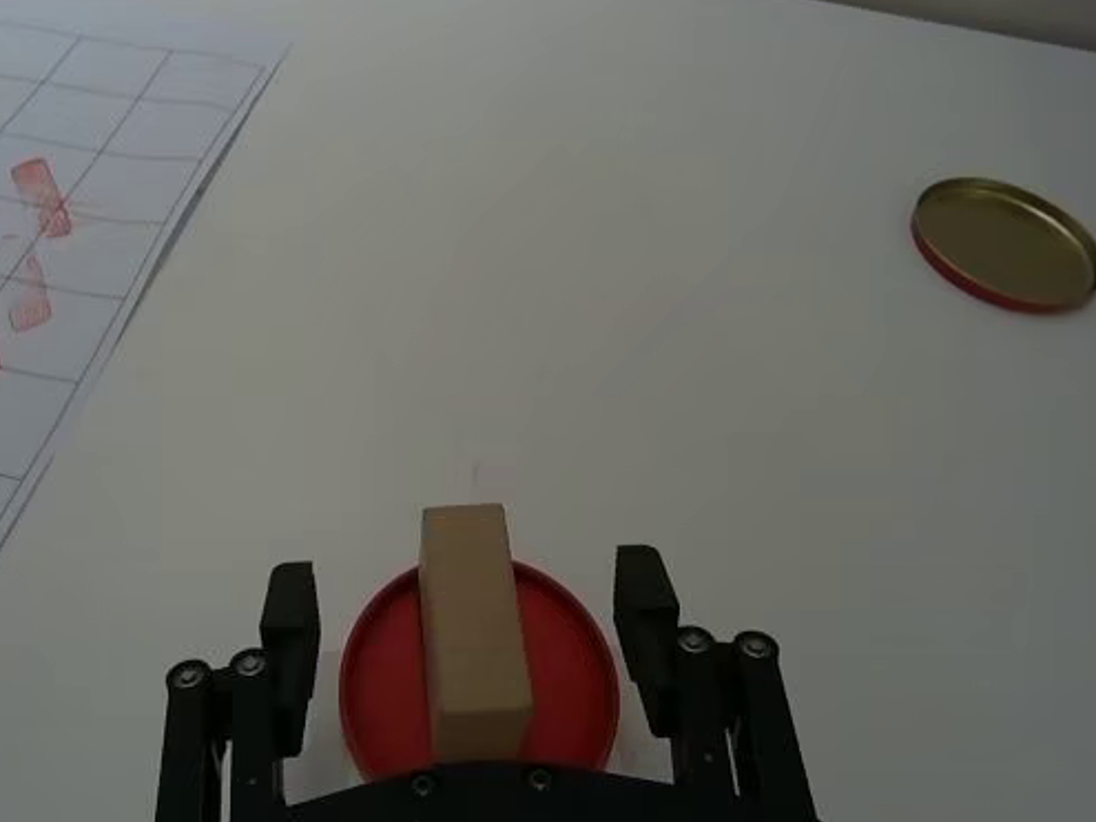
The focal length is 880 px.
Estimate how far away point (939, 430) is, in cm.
26.6
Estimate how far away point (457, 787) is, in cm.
11.2
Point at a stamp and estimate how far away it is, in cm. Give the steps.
Location: (468, 634)
Edges: (425, 637), (522, 628)
Apparent span = sqrt((522 - 425)^2 + (637 - 628)^2) = 97 px
Real span ≈ 1.9 cm
Distance from the camera = focal length * real span / apparent span = 880 * 1.9 / 97 = 17.2 cm
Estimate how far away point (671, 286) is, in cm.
29.2
